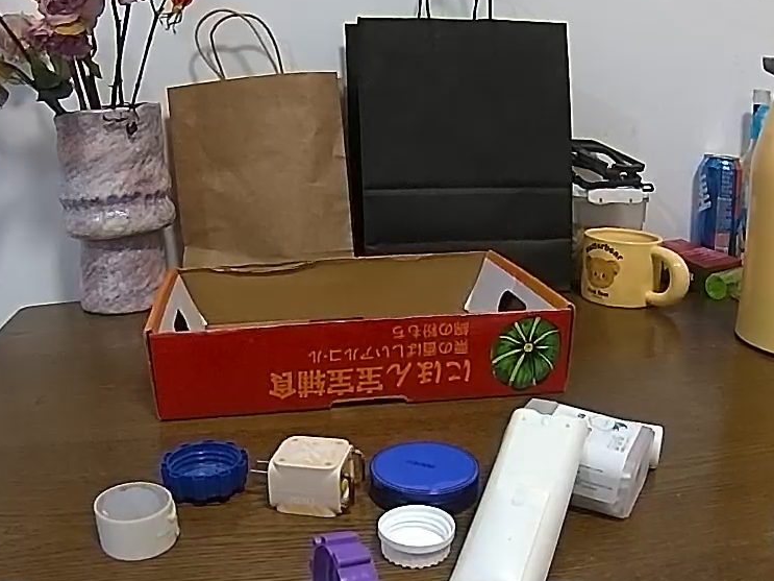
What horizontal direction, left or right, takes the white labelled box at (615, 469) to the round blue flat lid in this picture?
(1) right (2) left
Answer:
(2)
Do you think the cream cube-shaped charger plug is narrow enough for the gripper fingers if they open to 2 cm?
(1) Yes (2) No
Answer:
(2)
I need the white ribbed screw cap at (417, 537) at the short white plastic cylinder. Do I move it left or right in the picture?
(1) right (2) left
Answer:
(2)
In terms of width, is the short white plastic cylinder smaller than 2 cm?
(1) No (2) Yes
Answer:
(1)
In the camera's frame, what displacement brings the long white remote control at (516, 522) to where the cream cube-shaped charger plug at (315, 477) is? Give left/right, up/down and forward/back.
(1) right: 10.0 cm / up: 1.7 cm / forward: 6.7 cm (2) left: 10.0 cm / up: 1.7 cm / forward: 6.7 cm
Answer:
(2)
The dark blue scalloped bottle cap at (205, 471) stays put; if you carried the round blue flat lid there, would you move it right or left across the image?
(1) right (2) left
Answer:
(2)
